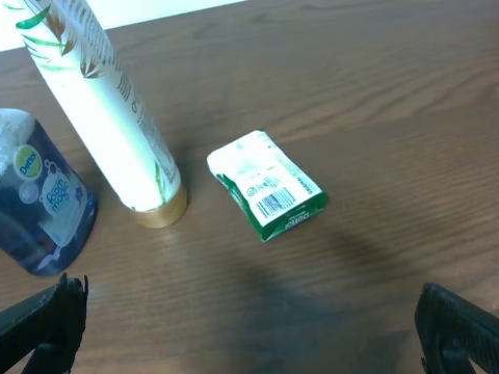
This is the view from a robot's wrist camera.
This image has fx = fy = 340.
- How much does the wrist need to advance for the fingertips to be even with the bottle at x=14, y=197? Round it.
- About 0.11 m.
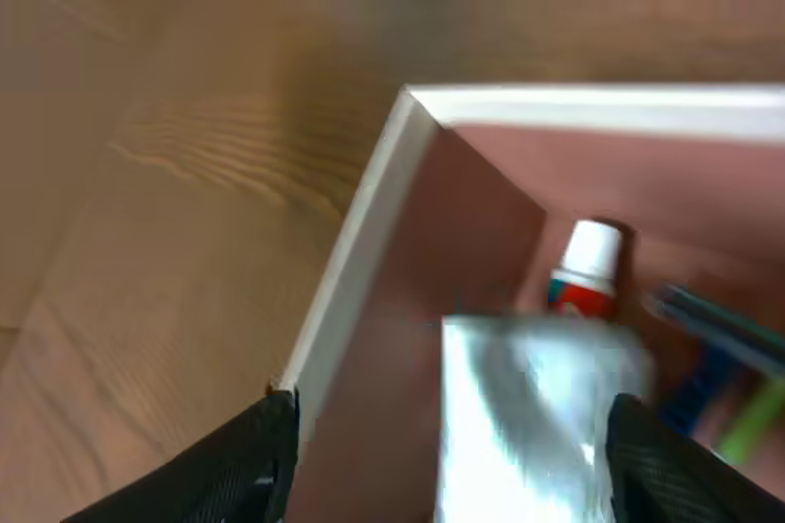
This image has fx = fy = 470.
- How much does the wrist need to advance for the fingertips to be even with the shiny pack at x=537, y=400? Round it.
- About 0.04 m.
